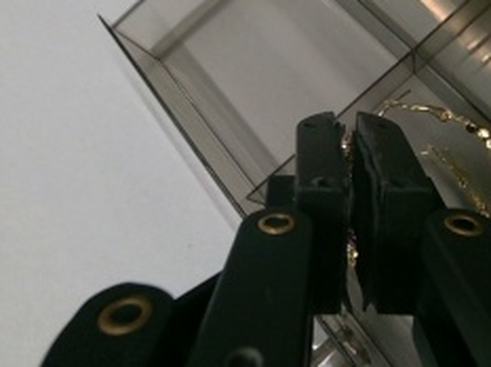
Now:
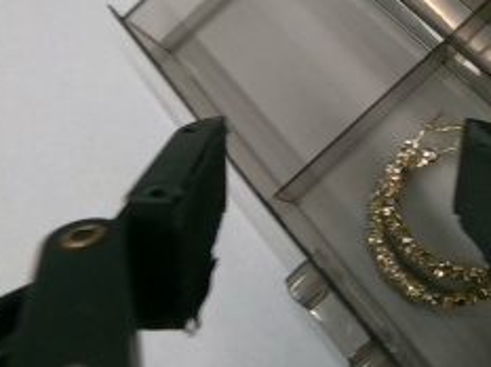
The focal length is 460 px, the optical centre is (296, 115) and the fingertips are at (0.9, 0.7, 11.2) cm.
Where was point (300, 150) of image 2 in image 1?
[276, 154]
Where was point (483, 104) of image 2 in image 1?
[449, 112]
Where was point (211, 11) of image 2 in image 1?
[199, 21]
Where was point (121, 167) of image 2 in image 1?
[109, 168]
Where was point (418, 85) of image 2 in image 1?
[390, 92]
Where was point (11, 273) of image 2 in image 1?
[5, 268]
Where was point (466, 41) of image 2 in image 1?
[435, 52]
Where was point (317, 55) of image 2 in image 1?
[296, 64]
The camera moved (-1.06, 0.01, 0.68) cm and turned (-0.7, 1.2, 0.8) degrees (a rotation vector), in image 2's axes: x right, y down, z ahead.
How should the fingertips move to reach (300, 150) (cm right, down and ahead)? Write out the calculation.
In image 1: (276, 154)
Lens distortion: small
Without the rotation = (276, 154) rotated by (0.7, -1.2, -0.8) degrees = (267, 149)
Disparity in x = 267 - 300 = -33 px
Pixels from centre = 267 - 296 = -29 px
Depth = (focal length * move right - pixels from centre * move ahead) / disparity = (460 * (-1.06) - (-29) * 0.68) / (-33) = (-487.6 - (-19.72)) / (-33) = -467.88 / (-33) = 14.2 cm
Right of the camera = (x - centre x) * depth / focal length = (300 - 296) * 14.2 / 460 = 0.1 cm
Down from the camera = (y - centre y) * depth / focal length = (150 - 115) * 14.2 / 460 = 1.1 cm
From the fingertips = (right, down, depth) - fingertips = (0.1, 1.1, 14.2) - (0.9, 0.7, 11.2) = (-0.8, 0.4, 3.0) cm
Between the fingers? no
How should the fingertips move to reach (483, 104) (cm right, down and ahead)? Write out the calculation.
In image 1: (449, 112)
Lens distortion: small
Without the rotation = (449, 112) rotated by (0.7, -1.2, -0.8) degrees = (438, 104)
Disparity in x = 438 - 483 = -45 px
Pixels from centre = 438 - 296 = 142 px
Depth = (focal length * move right - pixels from centre * move ahead) / disparity = (460 * (-1.06) - 142 * 0.68) / (-45) = (-487.6 - 96.56) / (-45) = -584.16 / (-45) = 13.0 cm
Right of the camera = (x - centre x) * depth / focal length = (483 - 296) * 13.0 / 460 = 5.3 cm
Down from the camera = (y - centre y) * depth / focal length = (104 - 115) * 13.0 / 460 = -0.3 cm
From the fingertips = (right, down, depth) - fingertips = (5.3, -0.3, 13.0) - (0.9, 0.7, 11.2) = (4.4, -1.0, 1.8) cm
Between the fingers? no
